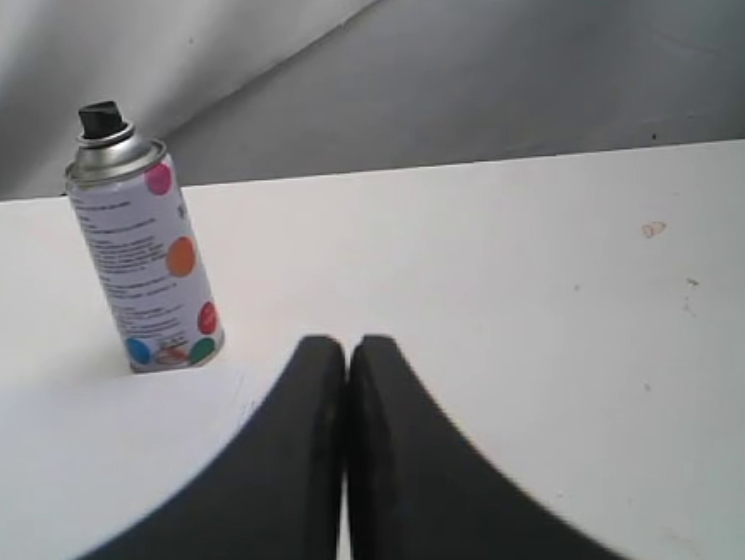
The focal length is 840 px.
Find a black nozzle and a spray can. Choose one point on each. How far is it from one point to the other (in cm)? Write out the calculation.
Black nozzle: pixel (102, 119), depth ≈ 46.2 cm
Spray can: pixel (124, 194), depth ≈ 45.7 cm
Difference across the image ≈ 4.3 cm
Depth difference = 46.2 - 45.7 = 0.5 cm
Straight-line distance = √(difference across the image² + depth difference²) = √(4.3² + 0.5²) = 4.3 cm
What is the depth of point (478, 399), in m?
0.433
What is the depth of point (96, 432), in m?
0.470
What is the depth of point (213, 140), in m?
1.046
